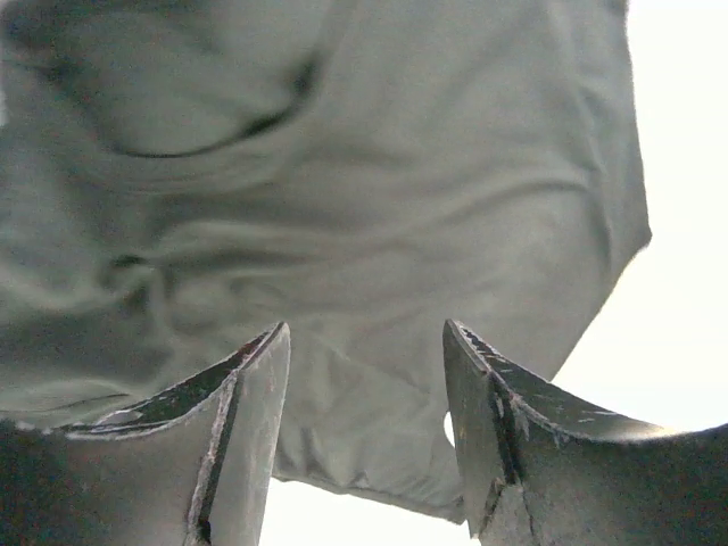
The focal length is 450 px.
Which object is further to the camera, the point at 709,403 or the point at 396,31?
the point at 709,403

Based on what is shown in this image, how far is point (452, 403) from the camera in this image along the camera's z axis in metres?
0.133

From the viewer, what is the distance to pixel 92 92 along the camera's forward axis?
138mm

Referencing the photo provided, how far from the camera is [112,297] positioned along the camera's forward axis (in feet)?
0.522

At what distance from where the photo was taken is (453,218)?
29.2 cm

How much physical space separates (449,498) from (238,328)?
1.286 ft

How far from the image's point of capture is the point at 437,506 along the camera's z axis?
19.07 inches

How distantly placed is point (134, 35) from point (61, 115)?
0.034 metres

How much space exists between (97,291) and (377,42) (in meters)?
0.158

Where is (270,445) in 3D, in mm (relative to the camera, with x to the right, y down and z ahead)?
(-27, 46, 121)

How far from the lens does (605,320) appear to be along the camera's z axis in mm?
637

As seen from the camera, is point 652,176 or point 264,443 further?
point 652,176

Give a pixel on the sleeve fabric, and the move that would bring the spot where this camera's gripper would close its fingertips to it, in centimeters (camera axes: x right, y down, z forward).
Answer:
(375, 205), offset (0.5, -5.6, 9.2)

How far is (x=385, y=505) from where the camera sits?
409mm

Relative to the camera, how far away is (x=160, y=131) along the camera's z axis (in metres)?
0.159

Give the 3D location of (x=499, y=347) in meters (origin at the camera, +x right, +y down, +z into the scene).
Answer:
(0.123, 0.068, 0.423)

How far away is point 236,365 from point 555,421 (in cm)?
6.9

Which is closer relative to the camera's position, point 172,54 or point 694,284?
point 172,54
